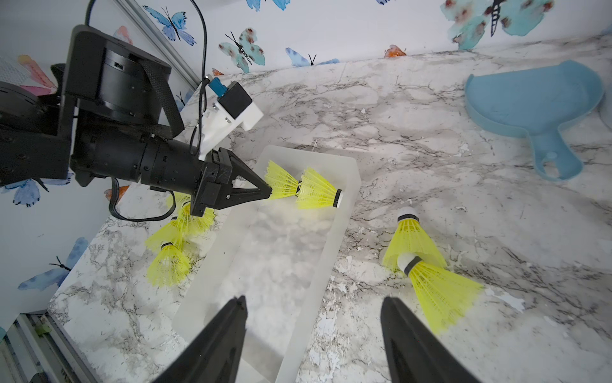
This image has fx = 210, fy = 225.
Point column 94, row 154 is 228 mm above the table.
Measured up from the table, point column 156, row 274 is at 37 mm.
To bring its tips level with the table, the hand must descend 203 mm.
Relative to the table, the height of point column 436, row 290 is 38 mm.
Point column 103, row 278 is 0 mm above the table.
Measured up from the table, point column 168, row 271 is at 20 mm.
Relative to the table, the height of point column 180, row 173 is 173 mm.
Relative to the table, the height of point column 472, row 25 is 36 mm.
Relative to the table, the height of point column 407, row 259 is 45 mm.
